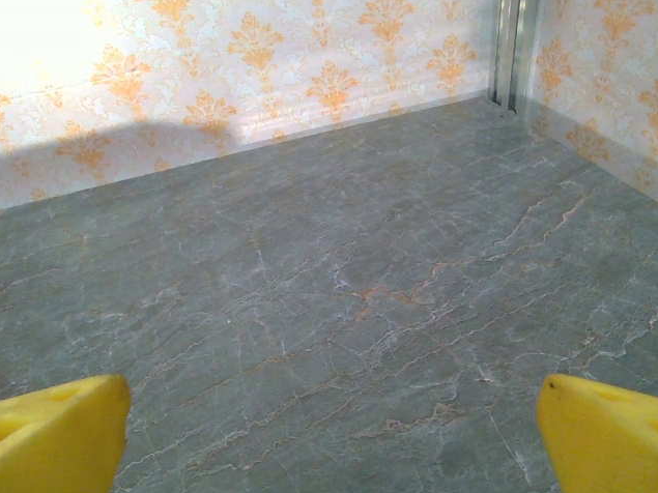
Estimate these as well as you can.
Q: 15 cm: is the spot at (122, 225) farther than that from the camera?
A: yes
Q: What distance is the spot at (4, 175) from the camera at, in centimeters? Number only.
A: 44.7
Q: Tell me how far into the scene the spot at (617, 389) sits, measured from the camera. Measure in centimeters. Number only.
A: 8.2
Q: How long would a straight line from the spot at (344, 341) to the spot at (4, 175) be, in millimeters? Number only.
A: 450
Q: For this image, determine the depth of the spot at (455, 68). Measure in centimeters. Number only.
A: 47.1
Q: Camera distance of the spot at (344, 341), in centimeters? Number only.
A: 22.3
